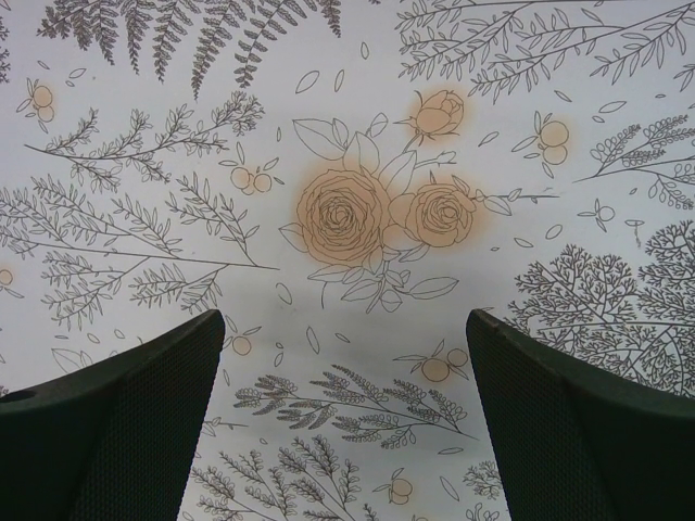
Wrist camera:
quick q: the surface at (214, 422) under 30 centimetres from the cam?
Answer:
yes
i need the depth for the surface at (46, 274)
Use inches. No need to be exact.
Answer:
It's roughly 8 inches from the lens.
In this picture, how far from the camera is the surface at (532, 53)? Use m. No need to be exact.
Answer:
Close to 0.16 metres.
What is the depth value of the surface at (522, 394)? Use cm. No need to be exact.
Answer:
Depth: 10 centimetres.
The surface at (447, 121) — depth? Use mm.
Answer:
It's roughly 169 millimetres from the lens.
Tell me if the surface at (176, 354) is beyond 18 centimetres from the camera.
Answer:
no
